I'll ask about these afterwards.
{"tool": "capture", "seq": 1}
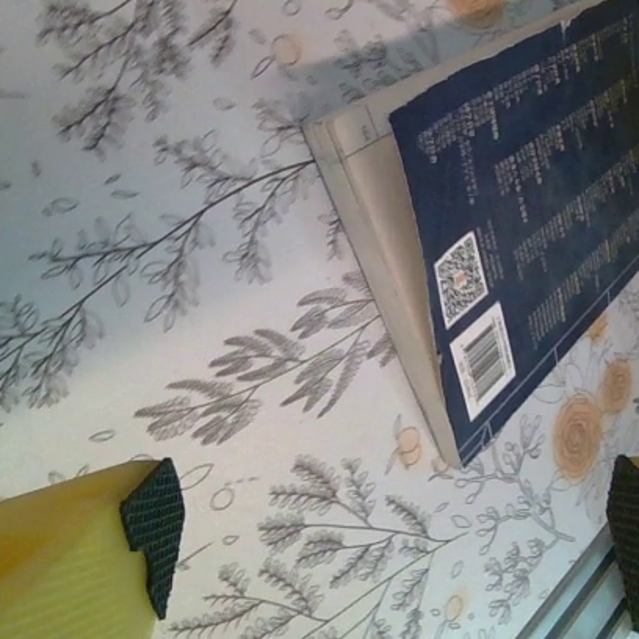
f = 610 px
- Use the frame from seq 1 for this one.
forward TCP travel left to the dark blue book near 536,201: 15 cm
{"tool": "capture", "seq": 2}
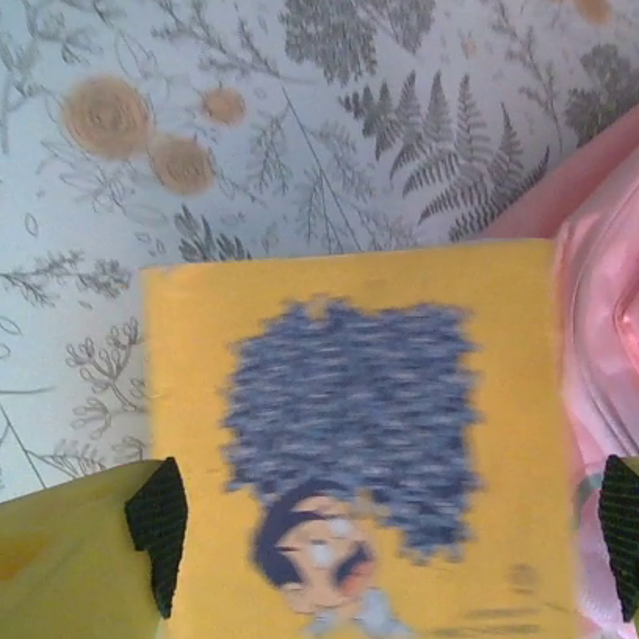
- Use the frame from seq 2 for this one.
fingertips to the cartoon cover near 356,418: 11 cm
